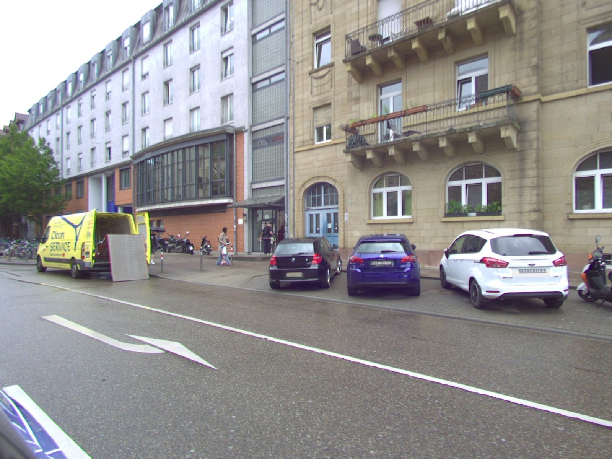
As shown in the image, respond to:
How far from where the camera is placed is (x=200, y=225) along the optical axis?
83.5 ft

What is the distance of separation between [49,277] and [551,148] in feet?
62.3

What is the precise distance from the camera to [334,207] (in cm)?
1805

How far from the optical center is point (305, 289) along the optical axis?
34.5 ft

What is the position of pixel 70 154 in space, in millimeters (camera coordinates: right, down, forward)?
(-25585, -7911, 42807)

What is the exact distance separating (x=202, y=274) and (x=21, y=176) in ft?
101

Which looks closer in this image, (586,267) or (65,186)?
(586,267)

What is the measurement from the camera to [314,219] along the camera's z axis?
1892cm

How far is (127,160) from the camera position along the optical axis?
109 feet

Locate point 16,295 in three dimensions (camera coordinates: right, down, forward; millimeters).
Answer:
(-7588, 1678, 10413)

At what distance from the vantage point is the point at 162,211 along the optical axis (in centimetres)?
2899

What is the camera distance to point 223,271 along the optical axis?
613 inches

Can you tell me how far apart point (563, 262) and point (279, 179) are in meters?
15.5

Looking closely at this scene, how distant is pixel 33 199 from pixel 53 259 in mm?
24815

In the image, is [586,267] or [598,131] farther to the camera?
[598,131]

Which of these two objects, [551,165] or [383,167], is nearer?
[551,165]

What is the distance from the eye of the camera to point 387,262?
8.67 meters

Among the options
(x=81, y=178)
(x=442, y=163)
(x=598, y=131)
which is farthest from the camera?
(x=81, y=178)

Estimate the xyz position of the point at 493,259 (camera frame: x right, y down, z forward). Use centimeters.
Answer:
(357, 56, 710)

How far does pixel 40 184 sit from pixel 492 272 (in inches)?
1585

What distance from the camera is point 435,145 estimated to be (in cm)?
1392

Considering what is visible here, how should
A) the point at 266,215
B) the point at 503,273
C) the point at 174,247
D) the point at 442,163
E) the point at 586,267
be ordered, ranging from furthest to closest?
1. the point at 174,247
2. the point at 266,215
3. the point at 442,163
4. the point at 586,267
5. the point at 503,273

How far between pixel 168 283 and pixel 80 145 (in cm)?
3487
